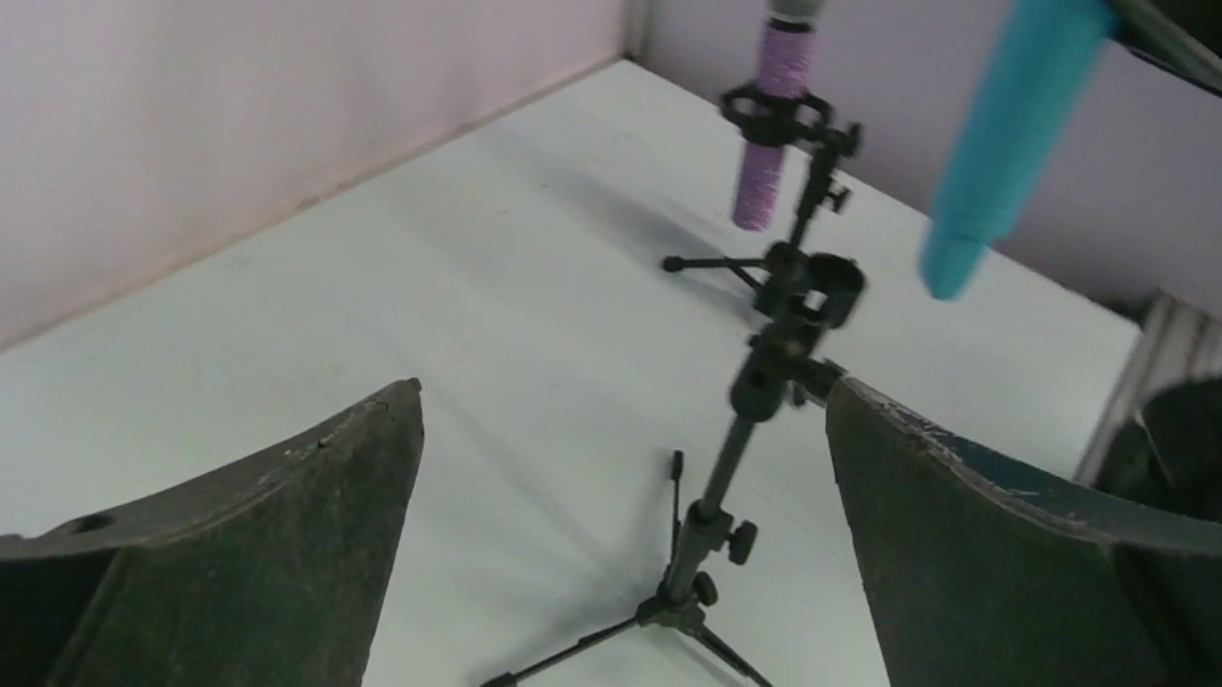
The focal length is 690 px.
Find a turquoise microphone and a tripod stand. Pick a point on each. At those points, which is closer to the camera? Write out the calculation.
Turquoise microphone: at (1060, 26), depth ≈ 21.1 cm
Tripod stand: at (783, 367), depth ≈ 24.6 cm
Depths: 21.1 < 24.6
Closer: turquoise microphone
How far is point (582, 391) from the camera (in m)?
0.574
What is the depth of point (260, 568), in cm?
8.3
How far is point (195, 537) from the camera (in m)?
0.070
